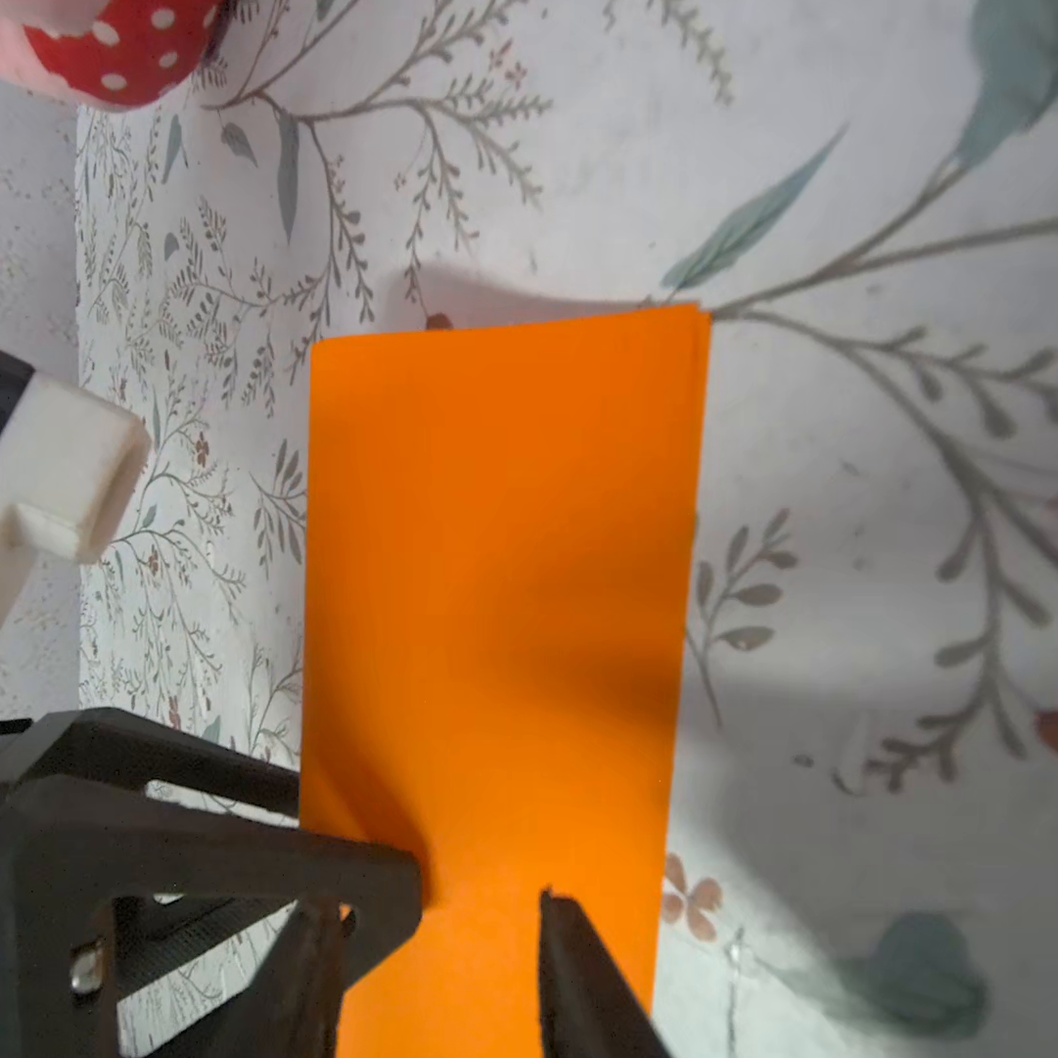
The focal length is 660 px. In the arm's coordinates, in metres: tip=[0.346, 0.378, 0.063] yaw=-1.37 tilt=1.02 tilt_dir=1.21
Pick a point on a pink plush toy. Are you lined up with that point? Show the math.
Pink plush toy: at (69, 30)
Going straight down, the gripper lands at: (608, 861)
Error right in the picture ≈ -0.144 m
Error up in the picture ≈ 0.199 m
Picture right, in the arm's axes = (cos(yaw), sin(yaw)) = (cos(-1.37), sin(-1.37)) = (0.199, -0.980)
Picture up, in the arm's axes = (-sin(yaw), cos(yaw)) = (0.980, 0.199)
Move = error right × picture right + error up × picture up = -0.144 × (0.199, -0.980) + 0.199 × (0.980, 0.199) = (0.166, 0.181) m
Goal = tip + move = (0.346, 0.378) + (0.166, 0.181) = (0.512, 0.559) m
Length of the move = √(0.166² + 0.181²) = 0.246 m
Lined up (within 0.02 m)? 0.246 ≥ 0.02, so no
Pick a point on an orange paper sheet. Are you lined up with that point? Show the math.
Orange paper sheet: at (499, 450)
Going straight down, the gripper lands at: (608, 861)
Error right in the picture ≈ -0.018 m
Error up in the picture ≈ 0.070 m
Picture right, in the arm's axes = (cos(yaw), sin(yaw)) = (cos(-1.37), sin(-1.37)) = (0.199, -0.980)
Picture up, in the arm's axes = (-sin(yaw), cos(yaw)) = (0.980, 0.199)
Move = error right × picture right + error up × picture up = -0.018 × (0.199, -0.980) + 0.070 × (0.980, 0.199) = (0.065, 0.032) m
Goal = tip + move = (0.346, 0.378) + (0.065, 0.032) = (0.411, 0.410) m
Length of the move = √(0.065² + 0.032²) = 0.072 m
Lined up (within 0.02 m)? 0.072 ≥ 0.02, so no
